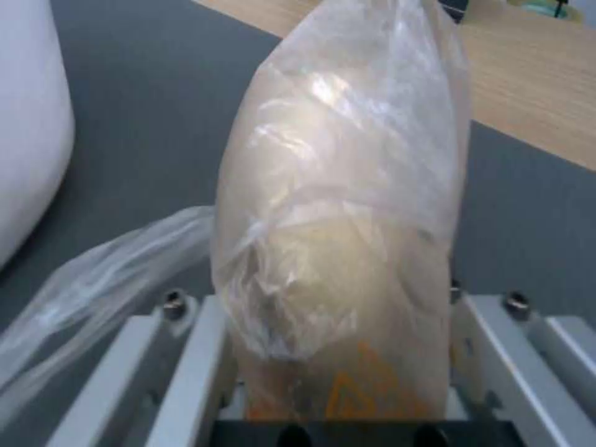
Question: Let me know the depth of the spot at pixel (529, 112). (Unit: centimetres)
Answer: 20.0 cm.

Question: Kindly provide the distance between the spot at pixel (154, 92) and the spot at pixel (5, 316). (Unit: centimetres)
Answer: 11.0 cm.

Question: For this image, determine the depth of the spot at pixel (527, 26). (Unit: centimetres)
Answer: 28.2 cm.

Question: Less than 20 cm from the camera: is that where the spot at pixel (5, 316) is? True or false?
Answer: True.

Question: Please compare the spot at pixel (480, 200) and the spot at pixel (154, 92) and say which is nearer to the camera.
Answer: The spot at pixel (480, 200).

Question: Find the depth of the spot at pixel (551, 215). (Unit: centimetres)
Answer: 14.7 cm.

